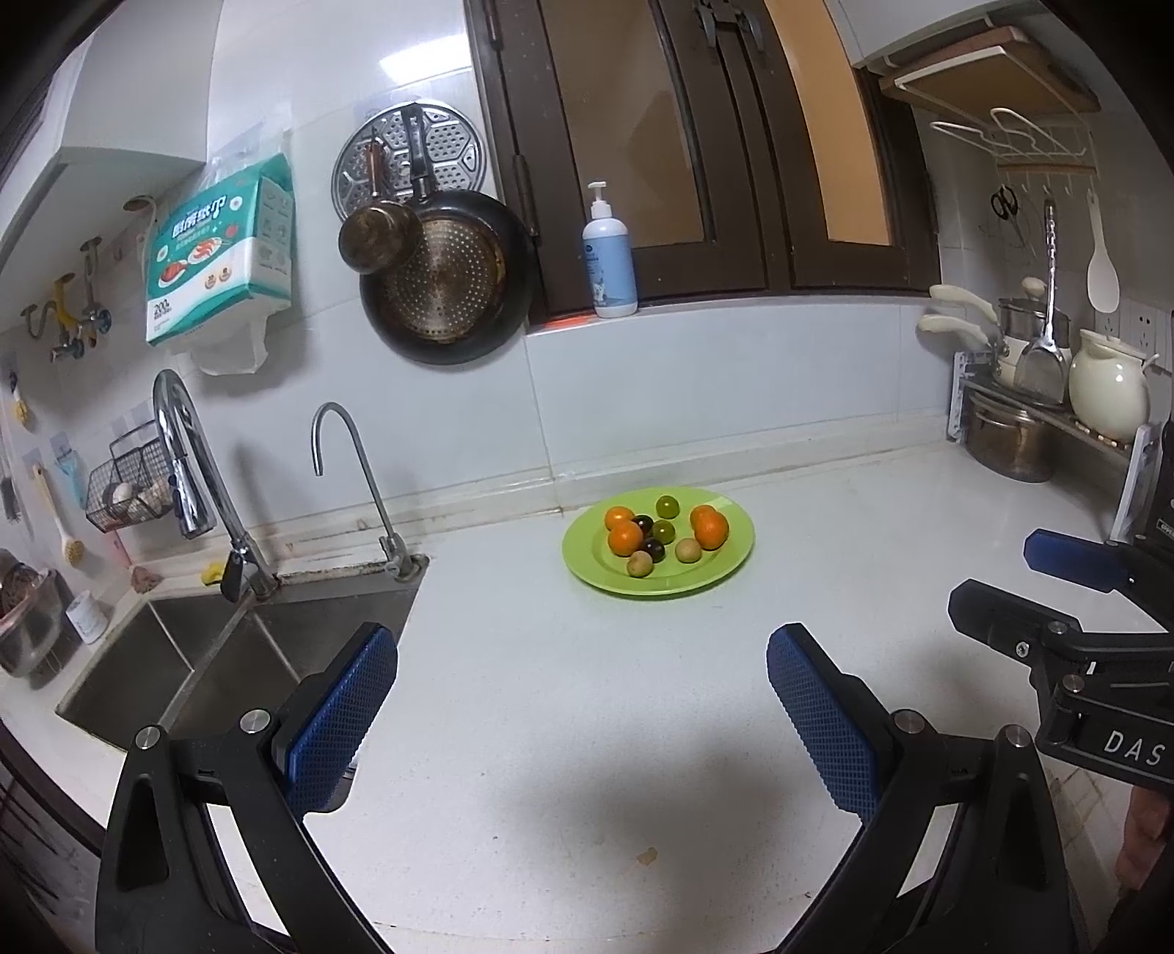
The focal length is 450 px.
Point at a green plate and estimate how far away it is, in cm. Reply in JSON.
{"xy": [723, 569], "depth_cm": 42.6}
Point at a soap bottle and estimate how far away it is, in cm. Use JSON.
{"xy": [608, 257], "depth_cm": 50.5}
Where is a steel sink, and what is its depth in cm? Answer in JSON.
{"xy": [219, 660], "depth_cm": 44.3}
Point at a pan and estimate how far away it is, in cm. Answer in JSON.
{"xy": [439, 287], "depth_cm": 46.5}
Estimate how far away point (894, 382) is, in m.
0.58
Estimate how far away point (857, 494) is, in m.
0.53
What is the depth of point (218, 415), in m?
0.54
